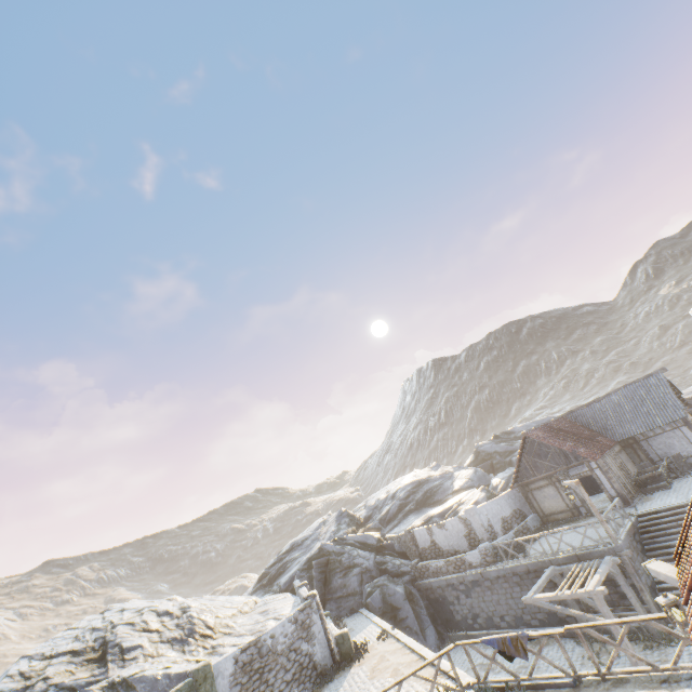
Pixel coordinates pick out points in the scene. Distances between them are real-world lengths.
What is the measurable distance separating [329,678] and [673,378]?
69863 millimetres

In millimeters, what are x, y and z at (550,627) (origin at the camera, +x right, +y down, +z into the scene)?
(10521, 14462, 17766)

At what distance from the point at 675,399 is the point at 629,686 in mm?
21322

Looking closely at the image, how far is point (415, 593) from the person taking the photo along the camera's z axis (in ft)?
78.3

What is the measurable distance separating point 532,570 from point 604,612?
18.8 ft

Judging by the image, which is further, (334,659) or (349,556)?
(349,556)

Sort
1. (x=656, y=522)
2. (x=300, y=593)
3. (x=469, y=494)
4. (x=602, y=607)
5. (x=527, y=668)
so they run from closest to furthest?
(x=602, y=607) < (x=527, y=668) < (x=656, y=522) < (x=300, y=593) < (x=469, y=494)

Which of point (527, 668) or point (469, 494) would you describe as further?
point (469, 494)

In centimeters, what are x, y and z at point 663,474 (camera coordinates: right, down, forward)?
(1877, 758, 2047)

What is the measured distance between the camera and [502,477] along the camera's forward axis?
35906mm

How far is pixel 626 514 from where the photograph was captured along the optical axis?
59.2 ft

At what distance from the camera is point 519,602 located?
19141 mm

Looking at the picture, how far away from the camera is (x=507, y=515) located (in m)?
23.6

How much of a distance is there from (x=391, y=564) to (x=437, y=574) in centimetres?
374

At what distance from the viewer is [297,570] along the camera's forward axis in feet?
93.9

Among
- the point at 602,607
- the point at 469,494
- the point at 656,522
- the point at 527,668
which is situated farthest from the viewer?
the point at 469,494

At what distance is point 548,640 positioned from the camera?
57.5ft

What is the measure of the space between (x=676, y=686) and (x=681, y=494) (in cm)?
1530

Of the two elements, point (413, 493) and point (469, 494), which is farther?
point (413, 493)

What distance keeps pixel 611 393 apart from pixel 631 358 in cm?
6504

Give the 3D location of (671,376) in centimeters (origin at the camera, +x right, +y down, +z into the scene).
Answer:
(5527, 522, 5866)

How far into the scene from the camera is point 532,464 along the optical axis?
2411 centimetres

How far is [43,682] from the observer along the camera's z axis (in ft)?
50.5
